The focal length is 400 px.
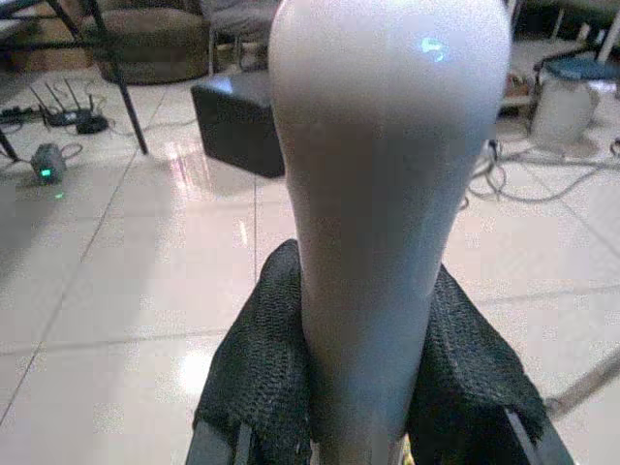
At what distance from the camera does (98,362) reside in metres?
0.873

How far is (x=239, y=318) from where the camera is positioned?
6.9cm

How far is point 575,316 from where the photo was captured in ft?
3.061

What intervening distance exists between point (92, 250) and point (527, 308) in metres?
1.195

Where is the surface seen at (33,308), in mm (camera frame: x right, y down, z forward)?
(-705, 187, 991)

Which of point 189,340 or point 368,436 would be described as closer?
point 368,436

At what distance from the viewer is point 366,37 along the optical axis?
5.6 cm

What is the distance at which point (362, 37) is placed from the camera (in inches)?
2.21

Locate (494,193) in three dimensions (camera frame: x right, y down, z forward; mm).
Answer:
(615, -138, 1337)

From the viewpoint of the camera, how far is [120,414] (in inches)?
30.96

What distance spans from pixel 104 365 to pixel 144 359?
8.8 centimetres

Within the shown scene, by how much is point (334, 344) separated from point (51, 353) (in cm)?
105.6

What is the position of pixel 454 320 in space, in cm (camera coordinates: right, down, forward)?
(2.3, 1.4, 6.3)

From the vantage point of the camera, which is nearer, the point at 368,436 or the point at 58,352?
the point at 368,436

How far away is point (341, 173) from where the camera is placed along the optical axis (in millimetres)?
63

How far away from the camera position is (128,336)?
921 mm

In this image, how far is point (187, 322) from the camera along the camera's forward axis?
3.115 ft

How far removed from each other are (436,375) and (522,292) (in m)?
1.074

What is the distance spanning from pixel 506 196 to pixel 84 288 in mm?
1310

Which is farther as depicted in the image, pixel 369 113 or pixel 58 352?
pixel 58 352
